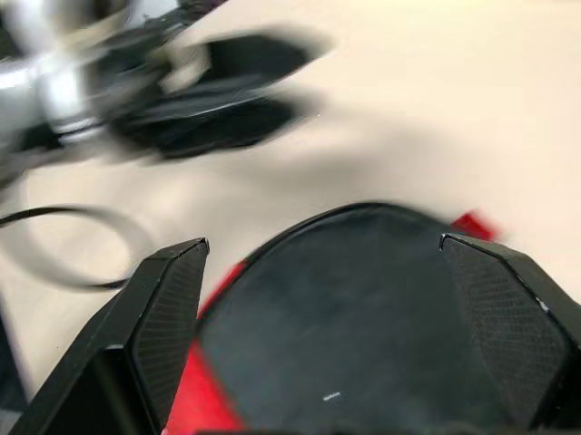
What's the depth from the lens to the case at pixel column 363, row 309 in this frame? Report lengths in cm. 20.2
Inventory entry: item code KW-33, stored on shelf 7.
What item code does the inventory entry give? The item code is KW-33.
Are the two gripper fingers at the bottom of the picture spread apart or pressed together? They are spread apart.
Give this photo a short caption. Robot gripper over a dark, red-edged item
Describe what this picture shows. Two black gripper fingers reach over a dark, rounded item with red parts on a pale surface, with a blurry robot gripper and a cable at the left.
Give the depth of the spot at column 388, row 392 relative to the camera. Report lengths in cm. 17.3
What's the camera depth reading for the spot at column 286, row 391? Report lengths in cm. 19.4
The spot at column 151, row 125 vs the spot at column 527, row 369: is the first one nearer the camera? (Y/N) N.
